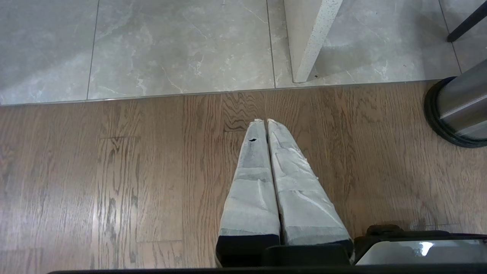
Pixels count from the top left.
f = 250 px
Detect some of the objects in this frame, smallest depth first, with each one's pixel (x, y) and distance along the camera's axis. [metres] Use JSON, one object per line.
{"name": "white speckled panel", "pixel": [309, 22], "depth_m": 0.569}
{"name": "stainless steel trash can", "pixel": [455, 108], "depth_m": 0.656}
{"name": "white speckled panel", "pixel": [367, 41], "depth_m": 0.828}
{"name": "white speckled panel", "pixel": [145, 47], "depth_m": 0.843}
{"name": "white speckled panel", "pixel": [46, 46], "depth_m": 0.850}

